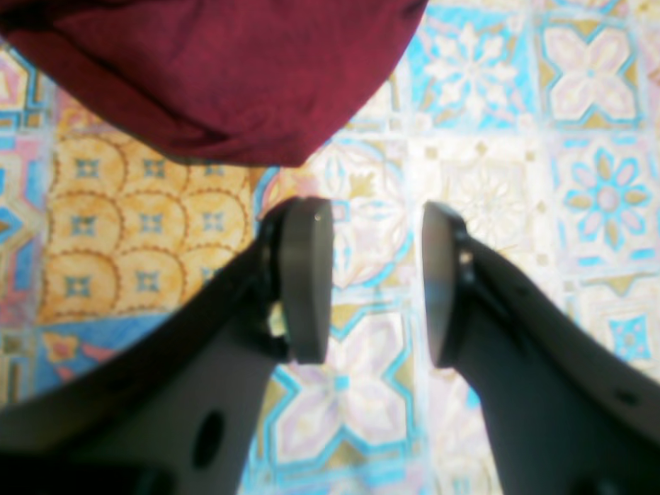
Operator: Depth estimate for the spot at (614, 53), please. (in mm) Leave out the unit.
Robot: 253
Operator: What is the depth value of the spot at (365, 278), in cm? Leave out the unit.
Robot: 20.6
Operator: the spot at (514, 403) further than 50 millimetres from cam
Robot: Yes.
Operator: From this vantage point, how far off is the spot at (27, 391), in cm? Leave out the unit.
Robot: 18.0
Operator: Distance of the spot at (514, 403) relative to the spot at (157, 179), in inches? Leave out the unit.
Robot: 7.4
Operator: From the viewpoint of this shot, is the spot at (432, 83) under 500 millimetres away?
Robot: Yes.
